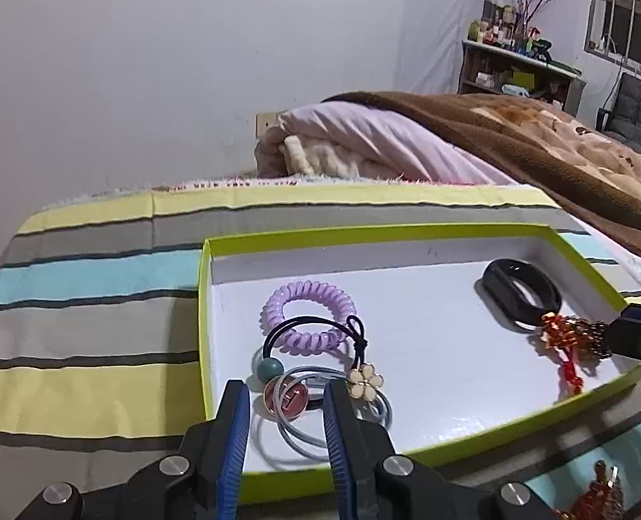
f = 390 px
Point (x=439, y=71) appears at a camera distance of 200.7 cm.
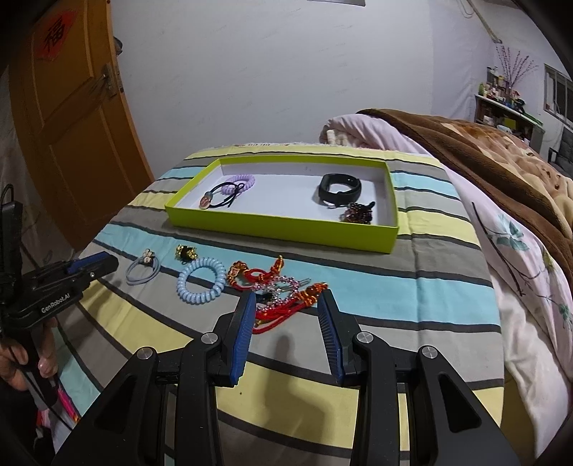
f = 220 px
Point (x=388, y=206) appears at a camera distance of 24.3 cm.
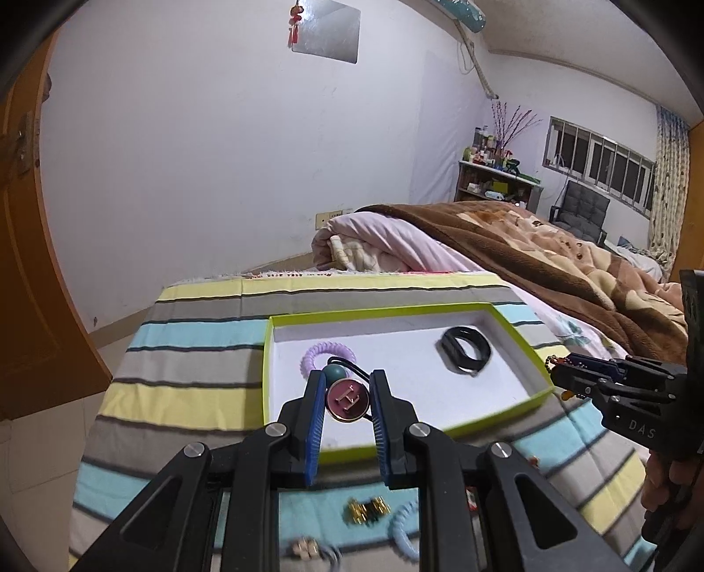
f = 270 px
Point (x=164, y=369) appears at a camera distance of 23.3 cm.
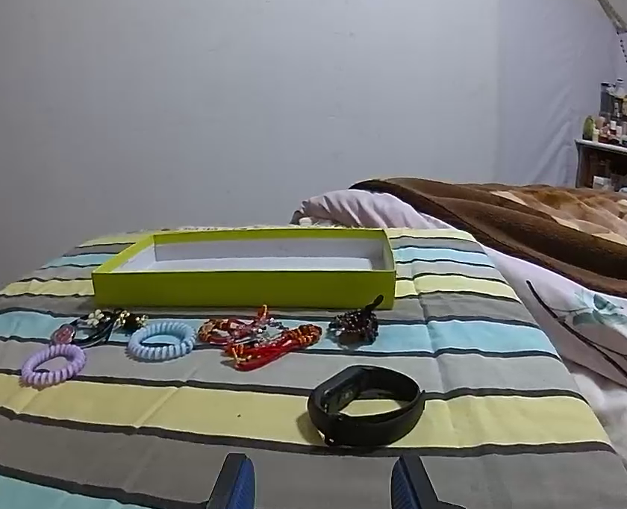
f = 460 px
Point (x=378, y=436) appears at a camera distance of 21.6 cm.
